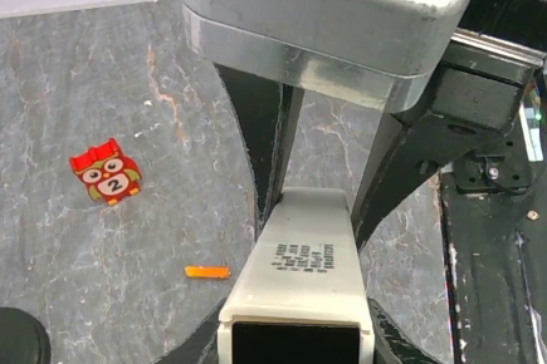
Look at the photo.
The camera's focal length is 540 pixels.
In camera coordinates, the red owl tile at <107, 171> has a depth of 20.9 inches.
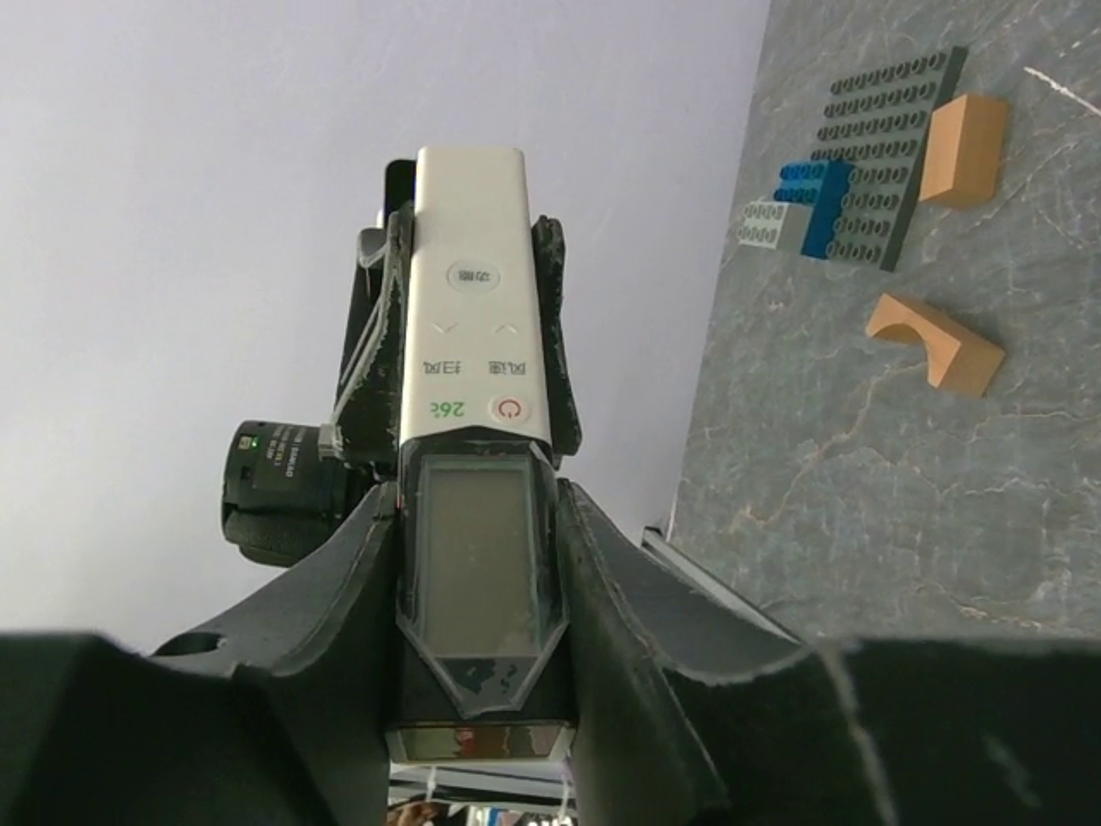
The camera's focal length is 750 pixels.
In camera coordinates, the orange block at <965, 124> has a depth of 14.8 inches.
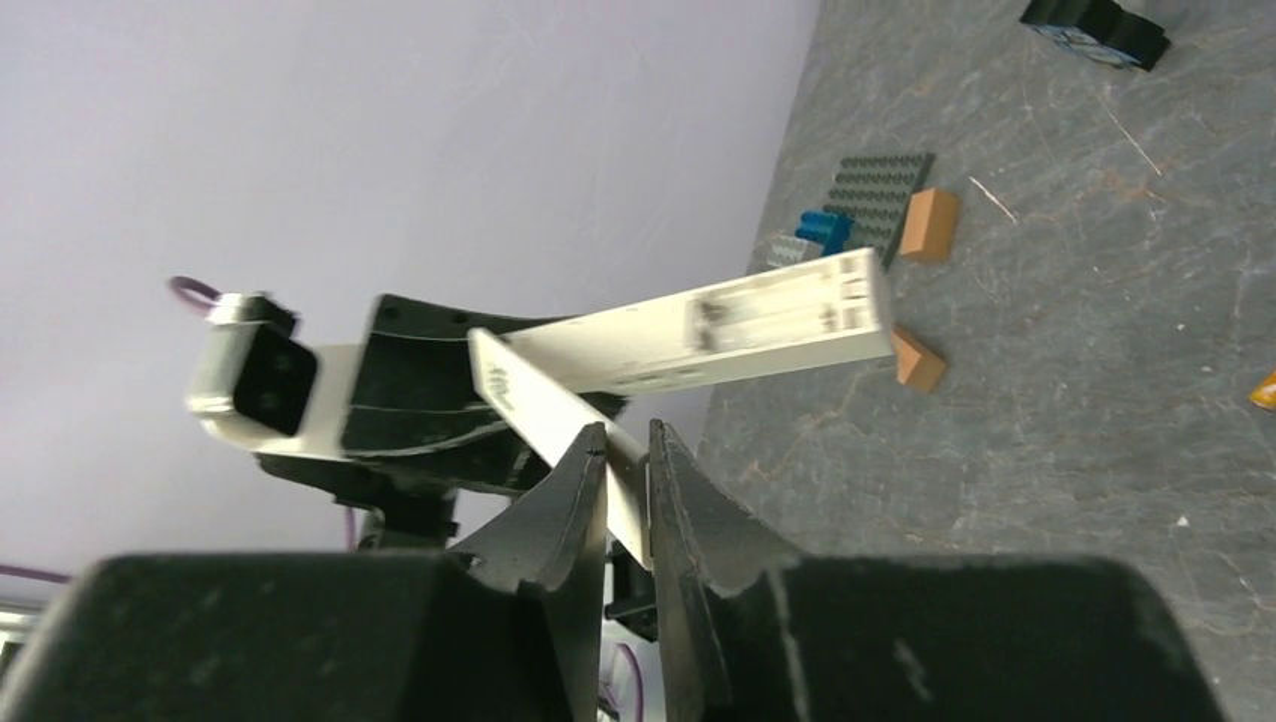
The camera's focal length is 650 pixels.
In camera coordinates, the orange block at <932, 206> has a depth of 19.2 inches.
